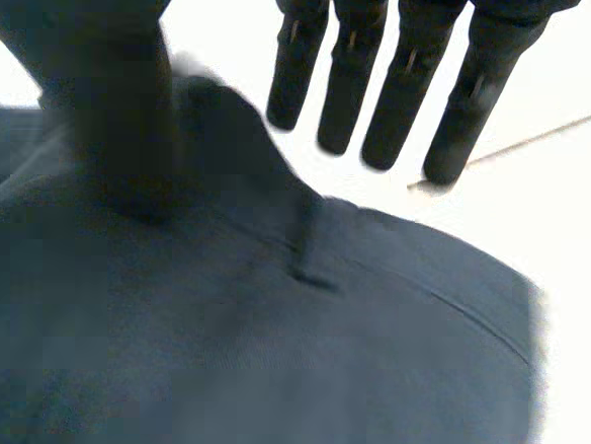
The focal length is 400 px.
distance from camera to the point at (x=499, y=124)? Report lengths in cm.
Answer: 79.5 cm
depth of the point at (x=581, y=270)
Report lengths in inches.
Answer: 23.9 in
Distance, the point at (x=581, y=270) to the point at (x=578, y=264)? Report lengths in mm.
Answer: 12 mm
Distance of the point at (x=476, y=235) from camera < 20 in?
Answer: No
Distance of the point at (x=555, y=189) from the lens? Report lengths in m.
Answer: 0.705 m
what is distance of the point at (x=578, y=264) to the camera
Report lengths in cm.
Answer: 61.4 cm
